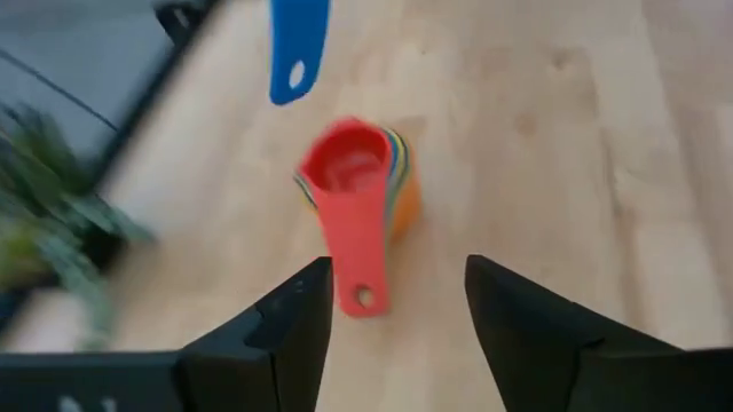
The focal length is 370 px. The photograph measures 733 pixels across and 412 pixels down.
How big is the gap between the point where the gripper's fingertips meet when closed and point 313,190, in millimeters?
145

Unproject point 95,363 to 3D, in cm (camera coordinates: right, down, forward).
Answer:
(-2.6, 1.5, 3.5)

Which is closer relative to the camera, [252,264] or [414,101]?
[252,264]

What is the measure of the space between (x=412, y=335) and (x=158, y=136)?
1.212ft

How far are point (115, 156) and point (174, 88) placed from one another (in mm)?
117

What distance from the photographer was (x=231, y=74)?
454 mm

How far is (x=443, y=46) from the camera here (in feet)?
1.251

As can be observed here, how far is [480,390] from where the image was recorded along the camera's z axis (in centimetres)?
22.0

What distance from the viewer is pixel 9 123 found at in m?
0.278

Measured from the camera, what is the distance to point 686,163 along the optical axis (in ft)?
0.841

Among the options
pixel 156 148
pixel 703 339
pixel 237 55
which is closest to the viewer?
pixel 703 339

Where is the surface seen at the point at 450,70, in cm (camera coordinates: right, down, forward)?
(8.0, -13.7, 36.1)

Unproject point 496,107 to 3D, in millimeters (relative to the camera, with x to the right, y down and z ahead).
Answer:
(112, -90, 323)

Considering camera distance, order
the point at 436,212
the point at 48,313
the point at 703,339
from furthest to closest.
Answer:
the point at 48,313, the point at 436,212, the point at 703,339

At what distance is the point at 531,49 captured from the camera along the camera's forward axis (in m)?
0.348

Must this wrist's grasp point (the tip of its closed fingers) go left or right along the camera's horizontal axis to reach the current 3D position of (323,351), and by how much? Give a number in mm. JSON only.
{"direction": "left", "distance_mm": 21}

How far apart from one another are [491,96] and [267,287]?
0.254 meters

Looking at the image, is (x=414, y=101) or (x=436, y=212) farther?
(x=414, y=101)

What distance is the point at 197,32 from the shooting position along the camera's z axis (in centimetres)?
52.0

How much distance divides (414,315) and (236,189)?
0.683 feet

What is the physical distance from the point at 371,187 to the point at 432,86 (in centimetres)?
17.4

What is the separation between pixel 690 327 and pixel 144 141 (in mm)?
520

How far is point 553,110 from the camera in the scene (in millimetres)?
307

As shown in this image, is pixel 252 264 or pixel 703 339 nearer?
pixel 703 339

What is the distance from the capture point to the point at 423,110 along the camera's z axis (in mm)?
343

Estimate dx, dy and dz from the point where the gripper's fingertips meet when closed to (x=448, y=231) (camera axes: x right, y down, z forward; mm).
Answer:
(49, -3, 167)

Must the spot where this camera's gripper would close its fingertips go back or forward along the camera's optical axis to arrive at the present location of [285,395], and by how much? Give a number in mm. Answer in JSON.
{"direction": "back", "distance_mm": 48}
